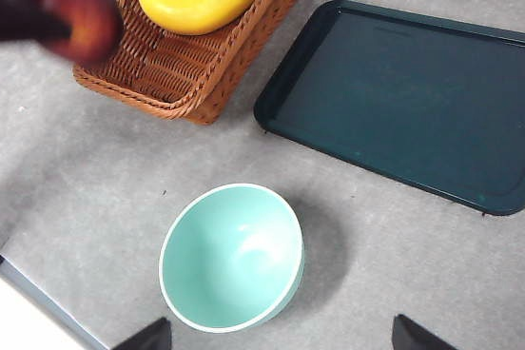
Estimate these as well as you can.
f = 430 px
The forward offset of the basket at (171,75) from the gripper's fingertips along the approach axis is 41.7 cm.
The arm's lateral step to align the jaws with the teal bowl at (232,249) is 4.4 cm left.
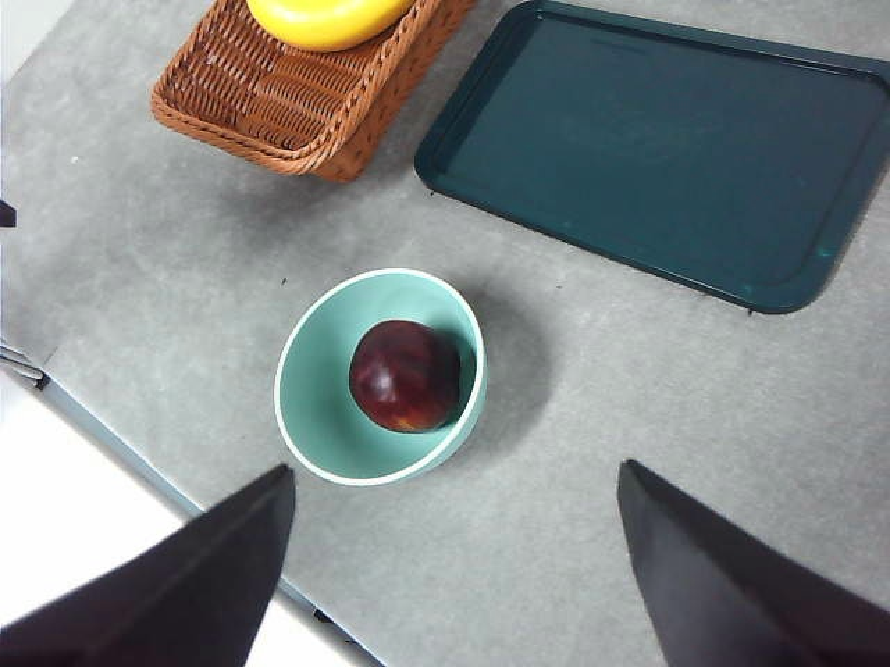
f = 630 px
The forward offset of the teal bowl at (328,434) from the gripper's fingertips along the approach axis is 19.0 cm.
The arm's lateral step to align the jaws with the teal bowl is 6.9 cm left.
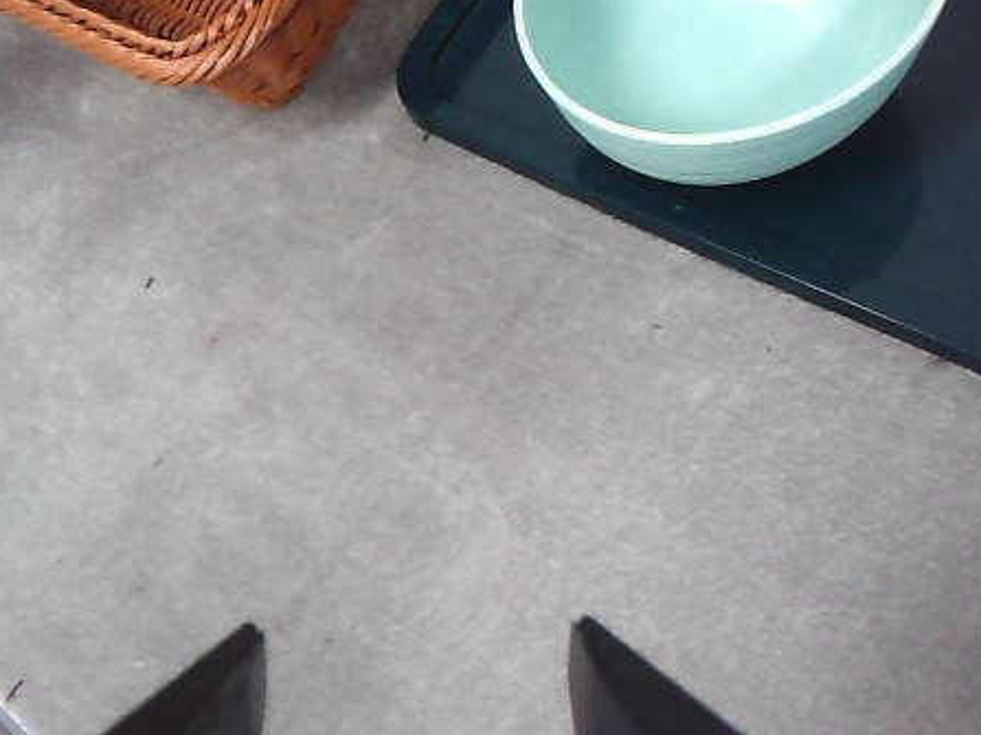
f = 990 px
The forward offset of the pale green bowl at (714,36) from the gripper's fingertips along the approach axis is 25.7 cm.
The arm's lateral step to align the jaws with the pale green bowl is 10.2 cm right.
